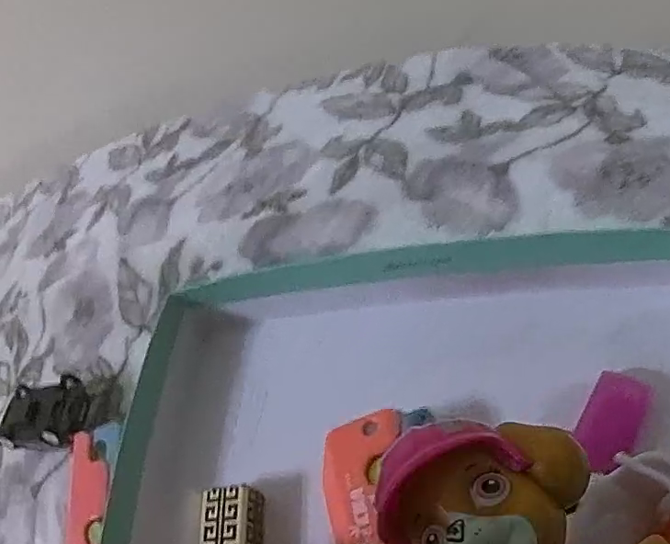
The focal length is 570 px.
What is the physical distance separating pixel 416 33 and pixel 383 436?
0.280 metres

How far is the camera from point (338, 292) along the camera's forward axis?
0.230 meters

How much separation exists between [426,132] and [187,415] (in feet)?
0.603

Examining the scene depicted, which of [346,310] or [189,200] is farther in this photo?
[189,200]

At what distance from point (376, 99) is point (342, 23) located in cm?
7.6

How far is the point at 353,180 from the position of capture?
293 mm

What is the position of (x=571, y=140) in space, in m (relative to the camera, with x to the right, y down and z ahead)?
(0.108, -0.069, 0.254)

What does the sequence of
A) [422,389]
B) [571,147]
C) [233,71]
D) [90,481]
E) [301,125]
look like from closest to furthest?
1. [422,389]
2. [90,481]
3. [571,147]
4. [301,125]
5. [233,71]

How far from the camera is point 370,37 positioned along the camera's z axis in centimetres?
36.4

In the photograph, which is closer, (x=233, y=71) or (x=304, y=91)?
(x=304, y=91)

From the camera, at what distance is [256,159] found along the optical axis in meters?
0.345

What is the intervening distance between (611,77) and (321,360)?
21.7 centimetres

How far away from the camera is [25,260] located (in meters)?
0.430

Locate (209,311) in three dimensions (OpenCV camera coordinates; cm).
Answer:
(-5.7, 1.5, 25.4)

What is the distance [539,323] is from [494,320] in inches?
0.67

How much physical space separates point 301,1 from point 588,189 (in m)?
0.241

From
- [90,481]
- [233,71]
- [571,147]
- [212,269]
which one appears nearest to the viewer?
[90,481]

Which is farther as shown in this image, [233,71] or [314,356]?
[233,71]

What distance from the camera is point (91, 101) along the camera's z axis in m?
0.467

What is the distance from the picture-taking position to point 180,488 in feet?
0.715

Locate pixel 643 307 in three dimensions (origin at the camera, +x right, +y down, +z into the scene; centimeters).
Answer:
(11.0, 0.9, 18.2)

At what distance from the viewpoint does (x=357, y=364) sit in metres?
0.217

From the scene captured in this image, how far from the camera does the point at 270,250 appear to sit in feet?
0.915
